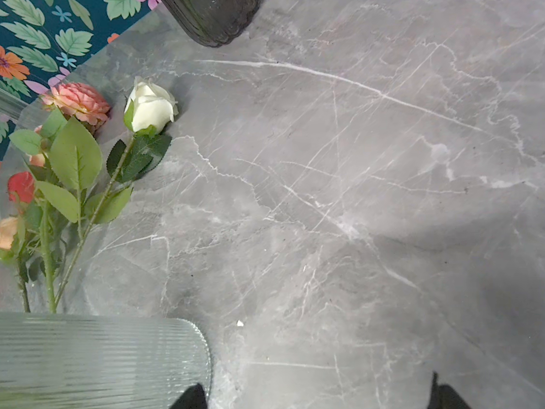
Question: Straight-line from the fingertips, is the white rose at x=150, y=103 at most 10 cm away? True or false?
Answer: False

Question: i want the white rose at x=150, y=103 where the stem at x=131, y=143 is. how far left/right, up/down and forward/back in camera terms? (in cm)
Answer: 3.1 cm to the left / 3.7 cm down / 1.9 cm forward

